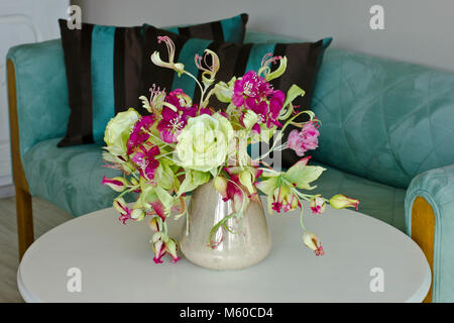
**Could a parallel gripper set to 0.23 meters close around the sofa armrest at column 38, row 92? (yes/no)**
Yes.

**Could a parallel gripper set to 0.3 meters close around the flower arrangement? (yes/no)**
No.

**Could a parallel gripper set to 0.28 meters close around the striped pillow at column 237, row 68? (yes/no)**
No.

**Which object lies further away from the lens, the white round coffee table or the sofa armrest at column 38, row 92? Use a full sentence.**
Ranking the white round coffee table and the sofa armrest at column 38, row 92 by depth, the farther comes out as the sofa armrest.

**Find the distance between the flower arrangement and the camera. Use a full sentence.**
From the viewpoint of this photo, the flower arrangement is 1.74 meters away.

